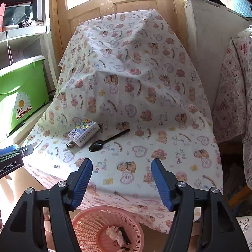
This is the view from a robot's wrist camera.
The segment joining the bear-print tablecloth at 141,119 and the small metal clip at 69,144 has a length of 8.1 in.
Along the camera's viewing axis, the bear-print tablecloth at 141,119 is 12.8 in out.
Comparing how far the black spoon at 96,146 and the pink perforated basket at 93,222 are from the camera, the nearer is the black spoon.
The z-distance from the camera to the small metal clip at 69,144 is 11.5 in.
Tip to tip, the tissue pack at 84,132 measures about 2.9 in.
